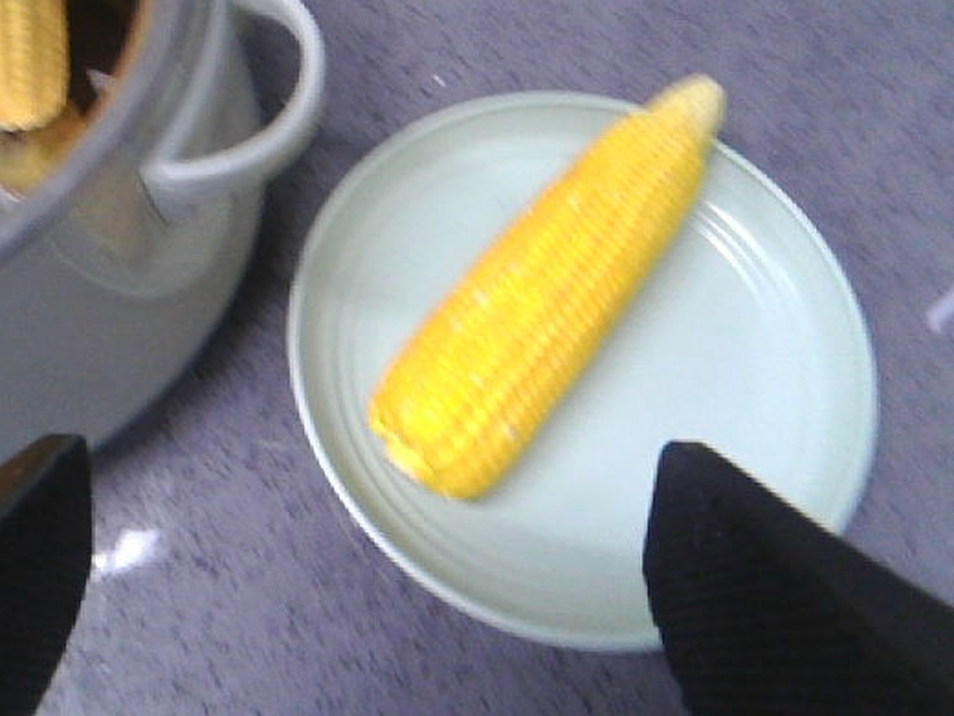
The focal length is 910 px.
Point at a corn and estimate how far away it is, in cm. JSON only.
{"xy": [463, 399], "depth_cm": 28.3}
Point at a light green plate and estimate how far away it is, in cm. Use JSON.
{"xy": [740, 353], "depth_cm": 32.9}
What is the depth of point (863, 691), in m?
0.075
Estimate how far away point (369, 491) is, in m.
0.300
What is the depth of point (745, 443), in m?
0.314
